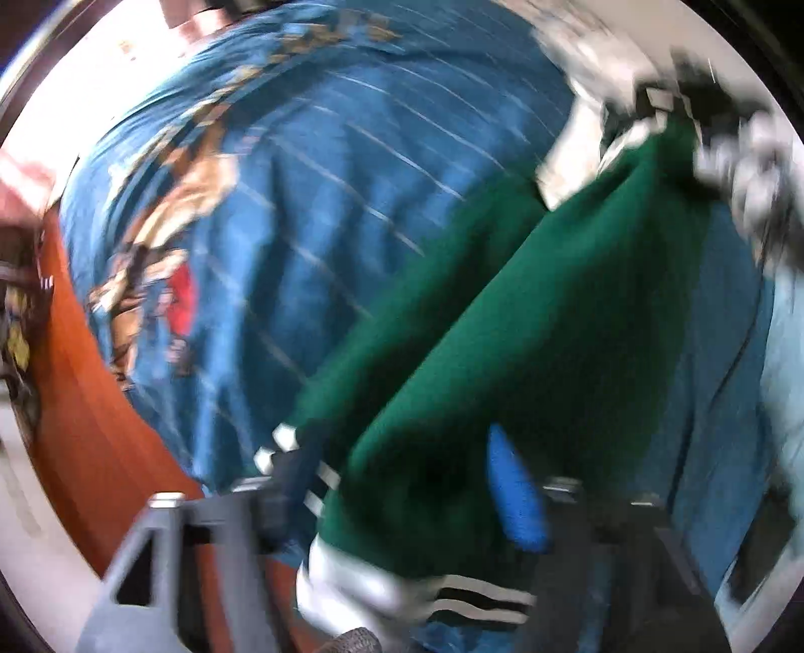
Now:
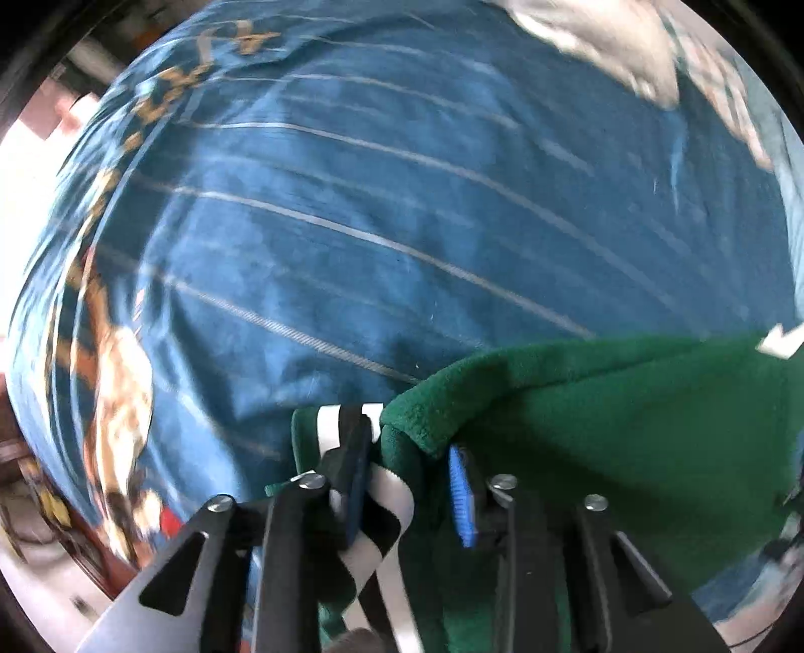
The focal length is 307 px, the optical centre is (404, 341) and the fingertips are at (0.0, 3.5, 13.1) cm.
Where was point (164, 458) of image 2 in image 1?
[209, 226]
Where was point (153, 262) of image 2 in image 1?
[267, 127]
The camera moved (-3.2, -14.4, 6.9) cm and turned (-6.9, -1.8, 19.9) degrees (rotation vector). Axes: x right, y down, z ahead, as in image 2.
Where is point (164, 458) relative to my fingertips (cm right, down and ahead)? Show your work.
Match in image 1: (209, 226)
Lens distortion: too large to triangulate
Depth by eye ≈ 15.3 cm
Right of the camera ≈ -16.7 cm
Down from the camera ≈ 8.1 cm
Offset = (right, down, depth) - fingertips = (-16.7, 8.1, 15.3) - (0.0, 3.5, 13.1) = (-16.7, 4.6, 2.2) cm
Is that point where the fingertips would close? no
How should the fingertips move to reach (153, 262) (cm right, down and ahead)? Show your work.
Match in image 1: (267, 127)
Lens distortion: too large to triangulate
Depth by eye ≈ 16.6 cm
Right of the camera ≈ -18.6 cm
Down from the camera ≈ -5.8 cm
Offset = (right, down, depth) - fingertips = (-18.6, -5.8, 16.6) - (0.0, 3.5, 13.1) = (-18.6, -9.3, 3.5) cm
Is that point where the fingertips would close? no
